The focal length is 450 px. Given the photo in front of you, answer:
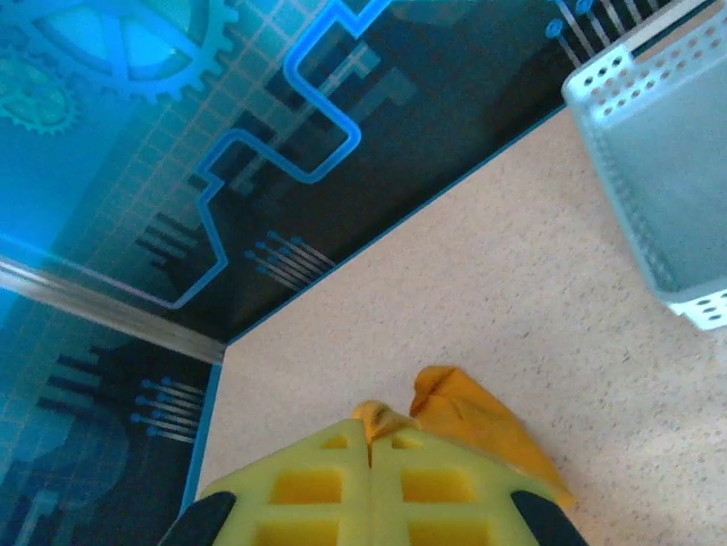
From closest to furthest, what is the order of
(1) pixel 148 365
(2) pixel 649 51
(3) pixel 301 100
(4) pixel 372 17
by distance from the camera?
(2) pixel 649 51 < (4) pixel 372 17 < (3) pixel 301 100 < (1) pixel 148 365

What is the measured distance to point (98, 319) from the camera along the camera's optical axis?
91.9 centimetres

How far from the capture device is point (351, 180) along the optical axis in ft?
2.289

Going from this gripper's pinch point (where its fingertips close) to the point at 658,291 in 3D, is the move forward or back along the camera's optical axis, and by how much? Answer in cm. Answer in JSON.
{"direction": "forward", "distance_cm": 21.4}

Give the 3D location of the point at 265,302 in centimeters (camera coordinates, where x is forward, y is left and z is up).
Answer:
(94.3, 21.2, -5.2)

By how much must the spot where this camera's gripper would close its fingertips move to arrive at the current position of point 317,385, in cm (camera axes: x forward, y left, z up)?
(60.9, 7.7, -13.5)

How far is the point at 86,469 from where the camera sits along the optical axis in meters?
0.794

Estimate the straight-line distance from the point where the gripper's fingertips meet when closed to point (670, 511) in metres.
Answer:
0.339

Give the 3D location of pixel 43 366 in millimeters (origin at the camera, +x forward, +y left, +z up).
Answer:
(818, 598, -166)

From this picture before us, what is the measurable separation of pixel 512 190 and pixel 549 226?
90 mm

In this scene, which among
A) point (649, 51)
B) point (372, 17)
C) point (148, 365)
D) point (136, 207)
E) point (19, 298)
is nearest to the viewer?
point (649, 51)

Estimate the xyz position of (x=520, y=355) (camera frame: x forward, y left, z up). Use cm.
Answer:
(46.0, -16.1, -8.1)

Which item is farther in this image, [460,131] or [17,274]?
[17,274]

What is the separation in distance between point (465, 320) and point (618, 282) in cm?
17.5

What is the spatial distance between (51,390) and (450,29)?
0.892 m

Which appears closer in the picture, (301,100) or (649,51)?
(649,51)

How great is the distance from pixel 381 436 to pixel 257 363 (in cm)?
84.0

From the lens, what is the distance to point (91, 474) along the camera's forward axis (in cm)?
79.4

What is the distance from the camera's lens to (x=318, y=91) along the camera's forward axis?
0.585 metres

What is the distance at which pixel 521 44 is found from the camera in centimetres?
53.6

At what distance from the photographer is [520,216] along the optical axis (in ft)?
1.787

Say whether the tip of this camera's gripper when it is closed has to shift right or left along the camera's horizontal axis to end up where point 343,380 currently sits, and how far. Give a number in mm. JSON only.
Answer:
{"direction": "left", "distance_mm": 33}

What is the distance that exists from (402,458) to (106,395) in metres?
0.972

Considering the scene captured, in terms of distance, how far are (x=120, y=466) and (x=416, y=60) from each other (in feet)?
2.838

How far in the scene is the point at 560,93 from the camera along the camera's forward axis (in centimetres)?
58.5

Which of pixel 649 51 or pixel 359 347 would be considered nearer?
pixel 649 51

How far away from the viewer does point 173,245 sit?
2.654ft
